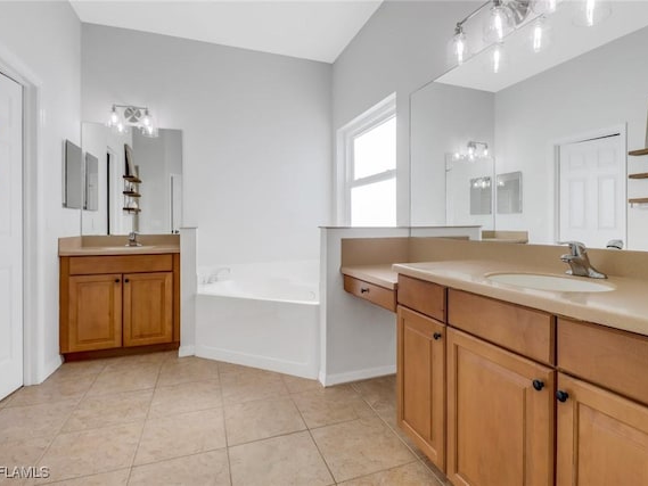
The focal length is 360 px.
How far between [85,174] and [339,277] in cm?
242

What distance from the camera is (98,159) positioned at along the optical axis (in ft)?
10.8

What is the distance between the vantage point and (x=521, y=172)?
64.8 inches

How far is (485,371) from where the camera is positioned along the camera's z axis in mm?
1119

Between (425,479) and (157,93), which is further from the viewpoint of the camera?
(157,93)

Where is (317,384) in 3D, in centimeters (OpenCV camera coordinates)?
(-4, 93, 238)

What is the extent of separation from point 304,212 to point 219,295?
1430 millimetres

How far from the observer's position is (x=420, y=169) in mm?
2484

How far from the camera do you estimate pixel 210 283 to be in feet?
10.9

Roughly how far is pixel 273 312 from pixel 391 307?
108 centimetres

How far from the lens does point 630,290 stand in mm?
988

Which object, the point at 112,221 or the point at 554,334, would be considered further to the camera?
the point at 112,221

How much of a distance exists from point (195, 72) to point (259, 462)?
3357mm

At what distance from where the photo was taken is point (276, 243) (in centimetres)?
379

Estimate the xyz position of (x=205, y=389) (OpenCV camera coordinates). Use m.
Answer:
(-0.75, 0.93, 2.31)

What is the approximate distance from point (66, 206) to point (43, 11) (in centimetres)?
134

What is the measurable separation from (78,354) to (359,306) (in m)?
2.21

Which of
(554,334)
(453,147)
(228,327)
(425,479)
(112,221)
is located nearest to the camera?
(554,334)

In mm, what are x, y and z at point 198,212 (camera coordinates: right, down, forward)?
(-1207, -297, 3531)

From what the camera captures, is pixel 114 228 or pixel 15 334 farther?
pixel 114 228

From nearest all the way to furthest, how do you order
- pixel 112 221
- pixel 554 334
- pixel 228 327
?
pixel 554 334
pixel 228 327
pixel 112 221

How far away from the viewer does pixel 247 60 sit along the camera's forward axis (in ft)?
11.9

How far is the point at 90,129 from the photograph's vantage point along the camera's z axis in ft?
10.7
